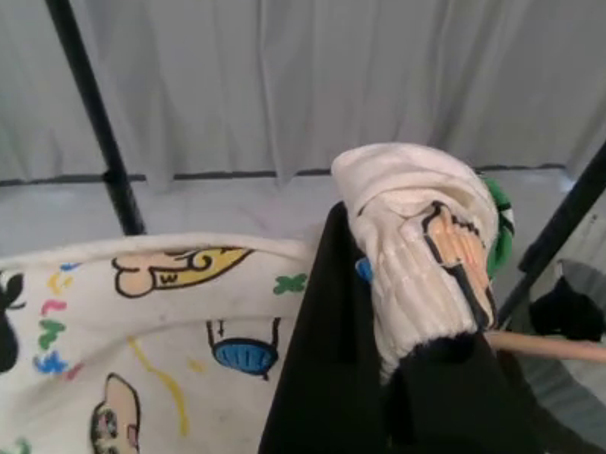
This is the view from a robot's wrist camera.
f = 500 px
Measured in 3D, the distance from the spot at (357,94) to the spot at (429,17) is 0.3 m.
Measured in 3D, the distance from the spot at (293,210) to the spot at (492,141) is 0.7 m.
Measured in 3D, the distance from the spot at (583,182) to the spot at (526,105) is 0.9 m.
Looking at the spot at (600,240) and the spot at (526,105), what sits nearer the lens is the spot at (600,240).
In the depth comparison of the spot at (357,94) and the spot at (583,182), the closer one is the spot at (583,182).
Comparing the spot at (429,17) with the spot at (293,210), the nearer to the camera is the spot at (429,17).
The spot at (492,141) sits 1.6 m from the camera.
